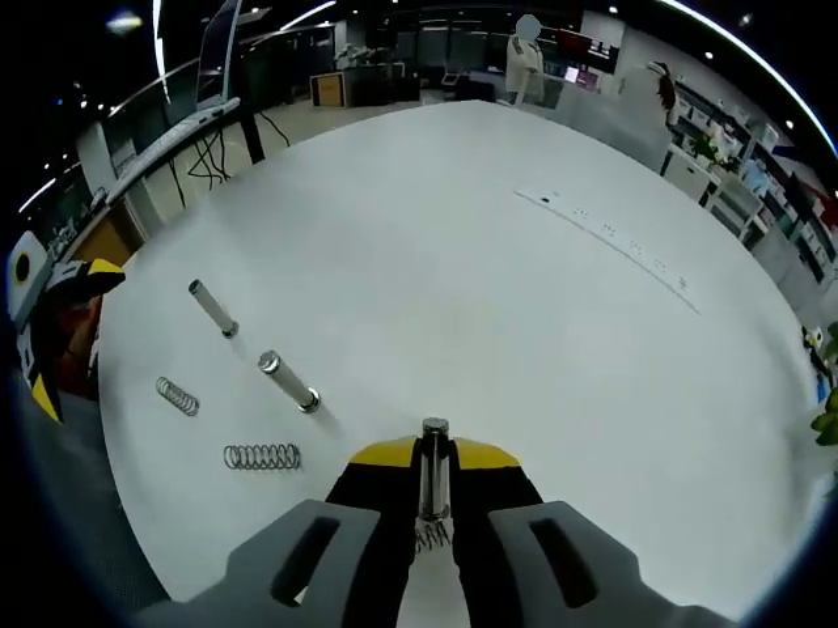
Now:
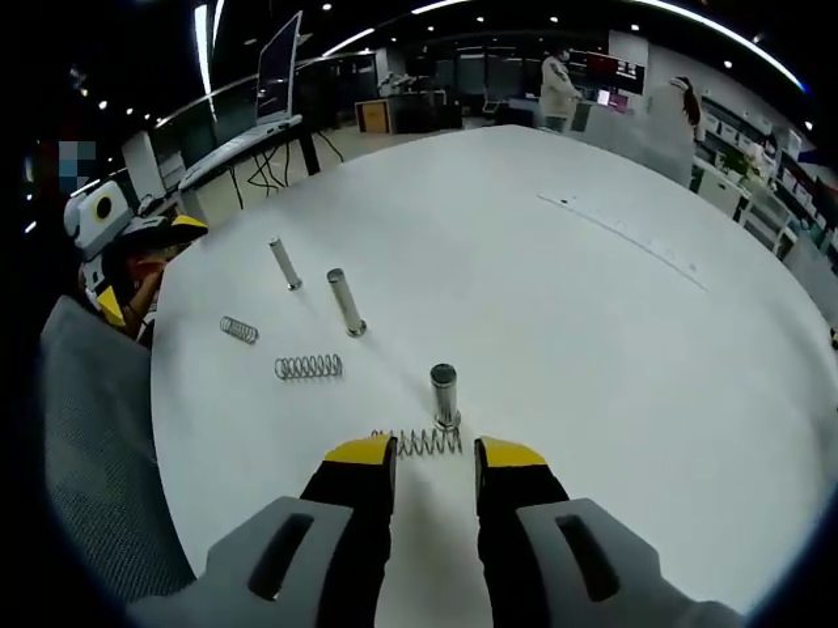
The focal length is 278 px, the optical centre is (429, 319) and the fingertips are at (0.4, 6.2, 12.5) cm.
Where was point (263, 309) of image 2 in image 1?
[199, 364]
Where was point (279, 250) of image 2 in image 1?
[203, 296]
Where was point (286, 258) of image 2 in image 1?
[213, 302]
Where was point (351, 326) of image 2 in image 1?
[302, 401]
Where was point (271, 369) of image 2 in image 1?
[220, 457]
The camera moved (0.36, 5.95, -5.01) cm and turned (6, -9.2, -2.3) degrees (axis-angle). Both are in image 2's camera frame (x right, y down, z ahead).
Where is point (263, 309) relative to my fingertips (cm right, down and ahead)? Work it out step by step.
Same point in image 1: (199, 364)
Lens distortion: too large to triangulate
Depth ≈ 24.7 cm
Right of the camera ≈ -16.9 cm
Down from the camera ≈ -1.0 cm
Offset = (right, down, depth) − fingertips = (-16.9, -1.0, 24.7) − (0.4, 6.2, 12.5) = (-17.3, -7.2, 12.2) cm
Would closing now pinch that exact spot? no
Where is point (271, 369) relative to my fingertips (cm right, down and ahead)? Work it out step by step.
Same point in image 1: (220, 457)
Lens distortion: too large to triangulate
Depth ≈ 19.8 cm
Right of the camera ≈ -12.9 cm
Down from the camera ≈ 4.1 cm
Offset = (right, down, depth) − fingertips = (-12.9, 4.1, 19.8) − (0.4, 6.2, 12.5) = (-13.3, -2.1, 7.3) cm
Would closing now pinch that exact spot? no
